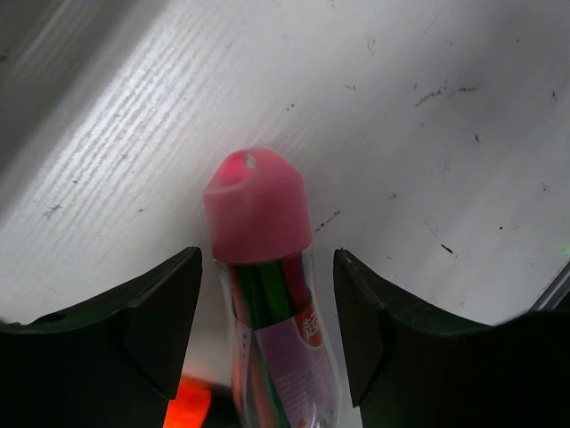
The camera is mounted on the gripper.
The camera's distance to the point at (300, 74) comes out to 16 centimetres.
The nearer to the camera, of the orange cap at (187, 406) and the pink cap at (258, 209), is the pink cap.
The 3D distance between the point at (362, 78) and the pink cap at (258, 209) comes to 9 centimetres.
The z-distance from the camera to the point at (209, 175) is 16 centimetres.
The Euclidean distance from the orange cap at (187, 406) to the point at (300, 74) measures 17 centimetres.
